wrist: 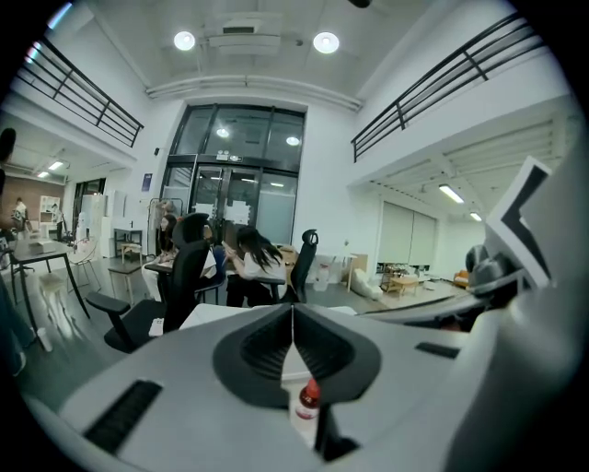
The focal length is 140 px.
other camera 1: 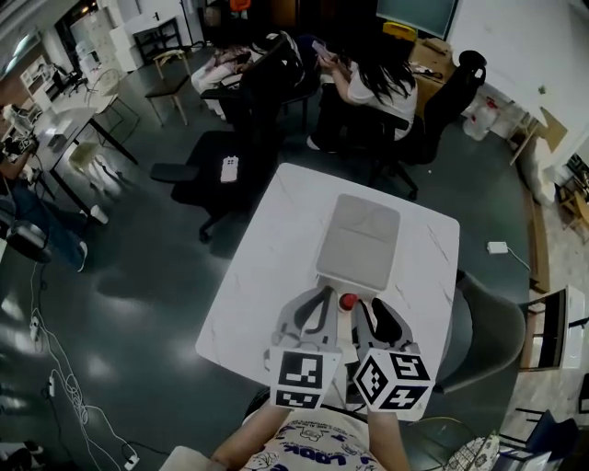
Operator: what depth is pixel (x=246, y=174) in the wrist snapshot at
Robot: 3.01 m
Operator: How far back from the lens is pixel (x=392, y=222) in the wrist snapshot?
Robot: 3.61 m
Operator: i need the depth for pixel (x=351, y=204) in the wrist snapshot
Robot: 3.23 m
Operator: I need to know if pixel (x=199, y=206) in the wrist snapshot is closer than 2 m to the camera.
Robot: nope
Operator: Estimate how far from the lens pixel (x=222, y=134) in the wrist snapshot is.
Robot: 2.91 m
